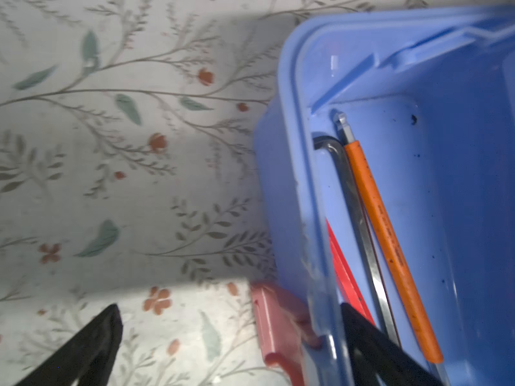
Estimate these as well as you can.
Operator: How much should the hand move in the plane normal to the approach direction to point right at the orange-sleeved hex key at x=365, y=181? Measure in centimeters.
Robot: Right by 9.7 cm and up by 2.7 cm.
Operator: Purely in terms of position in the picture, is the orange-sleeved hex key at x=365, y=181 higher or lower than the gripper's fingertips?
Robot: Higher.
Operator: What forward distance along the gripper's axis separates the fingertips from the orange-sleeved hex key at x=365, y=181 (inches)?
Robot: Approximately 3.0 in.
